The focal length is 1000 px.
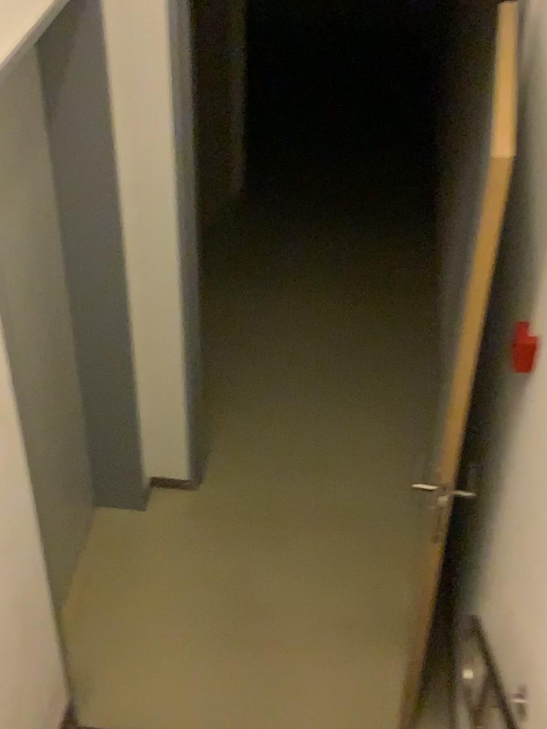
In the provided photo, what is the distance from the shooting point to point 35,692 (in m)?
2.71

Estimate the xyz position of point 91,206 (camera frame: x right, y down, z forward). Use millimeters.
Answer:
(-573, -502, 3122)

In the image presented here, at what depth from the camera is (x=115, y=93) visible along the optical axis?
2969 millimetres

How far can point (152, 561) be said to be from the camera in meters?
3.73

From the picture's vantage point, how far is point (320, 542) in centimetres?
382

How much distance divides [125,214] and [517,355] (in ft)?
4.39

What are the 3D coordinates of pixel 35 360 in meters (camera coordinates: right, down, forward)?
(-0.72, -0.01, 3.01)

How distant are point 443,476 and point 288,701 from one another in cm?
113

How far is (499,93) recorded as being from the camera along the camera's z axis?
2261mm

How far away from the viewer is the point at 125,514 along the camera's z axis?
12.7ft

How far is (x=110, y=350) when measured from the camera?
3.47 metres

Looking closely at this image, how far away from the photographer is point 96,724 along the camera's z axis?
3.16 metres

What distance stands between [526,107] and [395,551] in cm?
181

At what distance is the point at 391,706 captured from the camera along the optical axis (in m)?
3.26

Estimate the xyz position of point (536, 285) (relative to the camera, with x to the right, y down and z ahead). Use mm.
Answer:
(627, -190, 2410)
